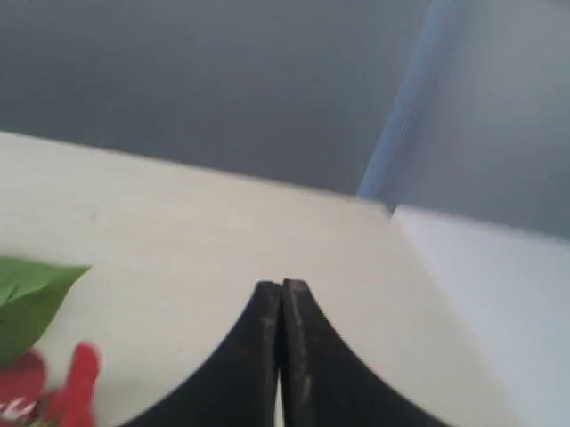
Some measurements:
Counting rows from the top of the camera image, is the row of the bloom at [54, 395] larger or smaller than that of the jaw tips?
larger

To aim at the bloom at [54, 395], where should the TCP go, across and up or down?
0.157 m to the left and 0.166 m down

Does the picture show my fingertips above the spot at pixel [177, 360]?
yes

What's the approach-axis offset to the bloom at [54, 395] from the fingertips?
0.141 m

